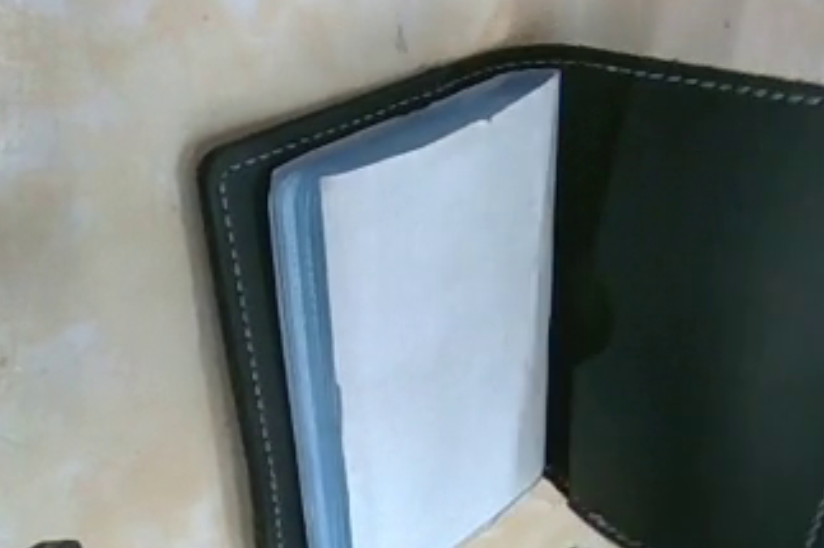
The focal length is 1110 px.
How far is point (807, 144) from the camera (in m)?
0.20
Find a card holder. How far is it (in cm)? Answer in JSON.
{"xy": [748, 187], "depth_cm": 20.6}
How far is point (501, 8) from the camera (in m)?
0.21
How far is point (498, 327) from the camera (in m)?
0.23
